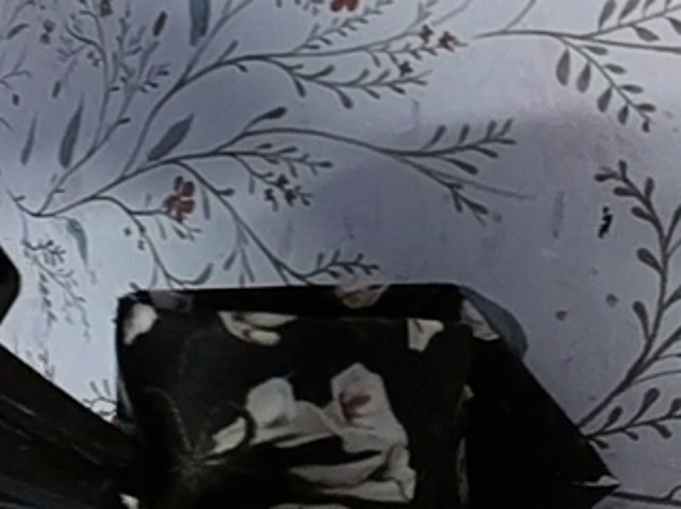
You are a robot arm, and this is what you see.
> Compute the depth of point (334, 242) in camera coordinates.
Approx. 18 cm
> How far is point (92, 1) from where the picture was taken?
Approx. 28 cm
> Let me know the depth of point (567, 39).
Approx. 14 cm
